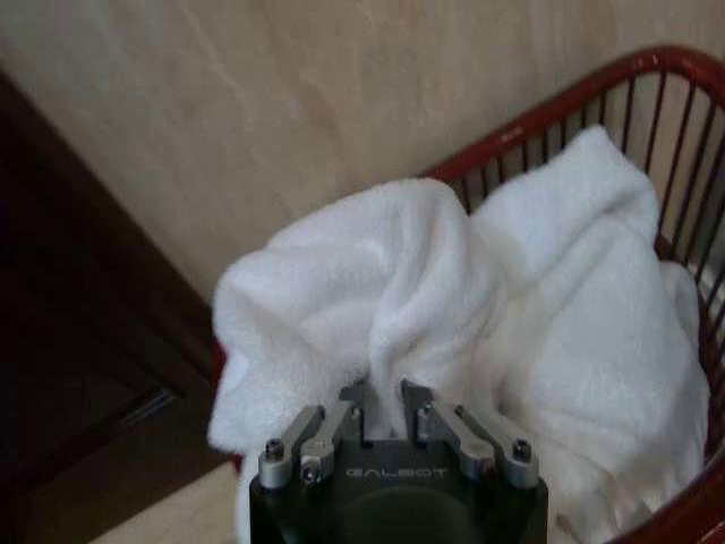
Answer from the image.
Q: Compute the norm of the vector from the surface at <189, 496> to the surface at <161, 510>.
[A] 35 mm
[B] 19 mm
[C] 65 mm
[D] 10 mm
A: [C]
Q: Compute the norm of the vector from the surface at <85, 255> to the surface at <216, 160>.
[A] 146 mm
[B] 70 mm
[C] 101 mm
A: [C]
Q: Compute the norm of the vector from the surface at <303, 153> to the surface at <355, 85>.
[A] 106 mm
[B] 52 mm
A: [B]
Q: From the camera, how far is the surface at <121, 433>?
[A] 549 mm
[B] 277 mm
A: [A]
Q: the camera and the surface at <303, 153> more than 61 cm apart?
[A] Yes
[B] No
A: [B]
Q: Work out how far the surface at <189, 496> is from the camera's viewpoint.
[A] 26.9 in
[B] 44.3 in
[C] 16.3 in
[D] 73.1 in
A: [A]
